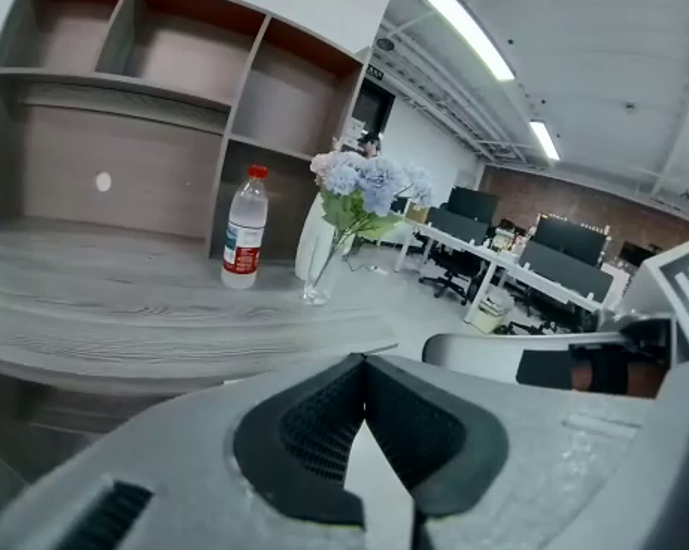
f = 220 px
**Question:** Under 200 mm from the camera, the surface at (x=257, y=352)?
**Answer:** No.

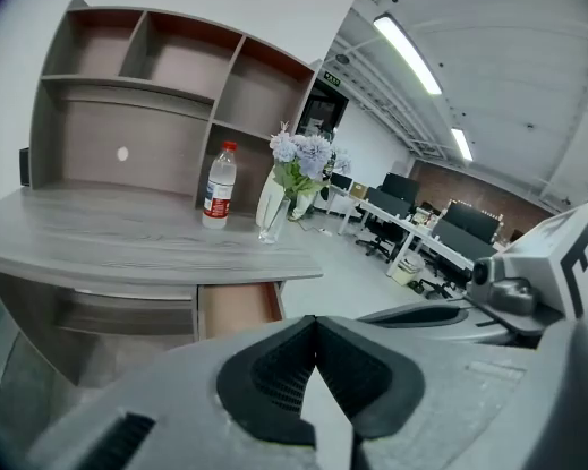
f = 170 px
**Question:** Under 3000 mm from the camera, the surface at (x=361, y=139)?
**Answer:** No.

